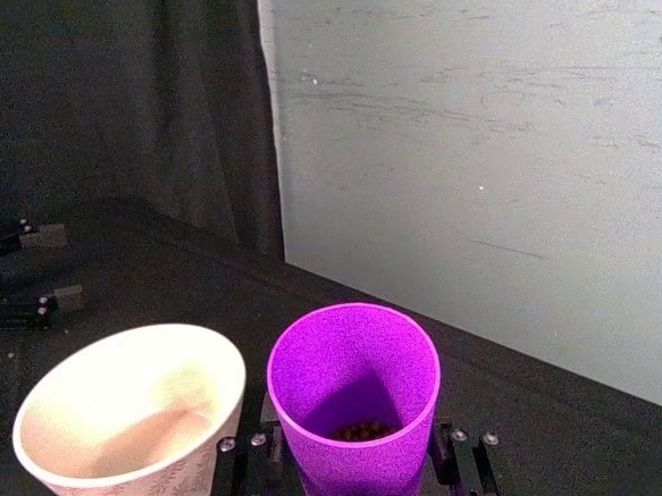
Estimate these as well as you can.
I'm trying to figure out how much farther back the surface at (419, 284) is than the surface at (500, 463). Any idea? I need it in cm. Roughly is fine. Leave out the unit.
70
Determine whether the surface at (621, 338) or the surface at (360, 335) is closer to the camera.
surface at (360, 335)
Distance, the surface at (419, 284) to the surface at (14, 168)? I need it in cm. Roughly is fine. Leave out the unit.
72
From the camera, how far is the surface at (35, 392)? I need it in cm. Roughly is fine. Leave out the unit.
27
Please tell me whether the surface at (14, 168) or the surface at (629, 408) is farther from the camera.
surface at (14, 168)
